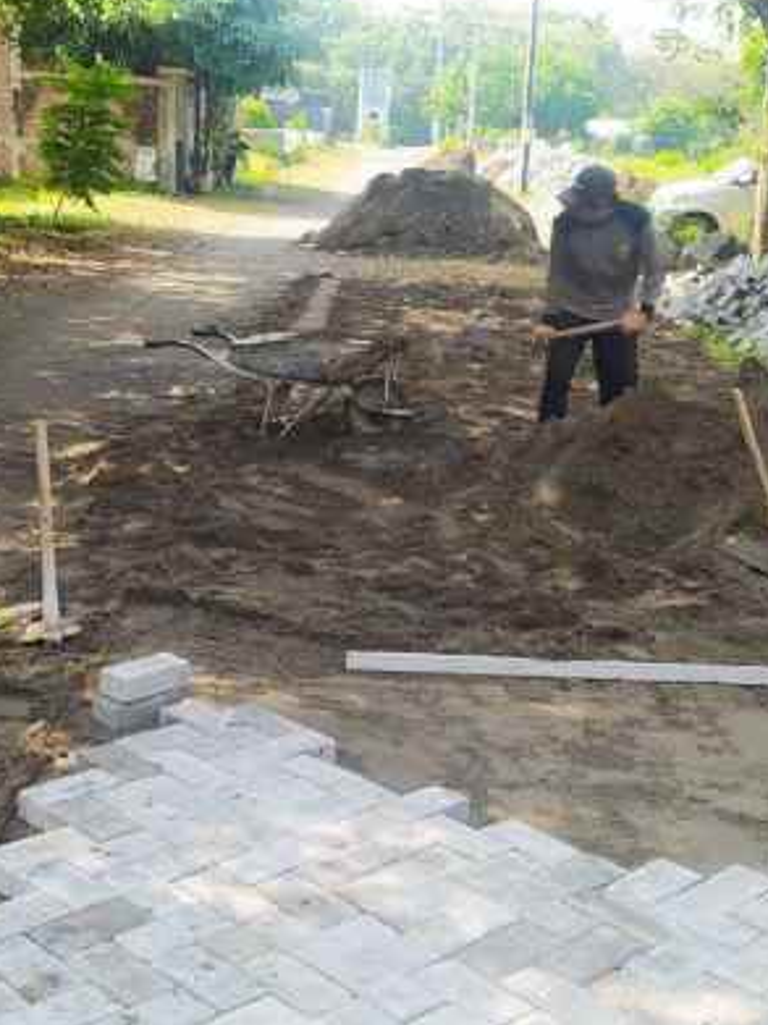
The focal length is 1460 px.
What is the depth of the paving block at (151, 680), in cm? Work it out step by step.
Opposite edges: (96, 684), (194, 671)
Physical size ≈ 31.2 cm
Size in pixels = √((194 - 96)² + (684 - 671)²) = 99 px
Depth = focal length × physical size / size in pixels = 1460 × 31.2 / 99 = 460.1 cm
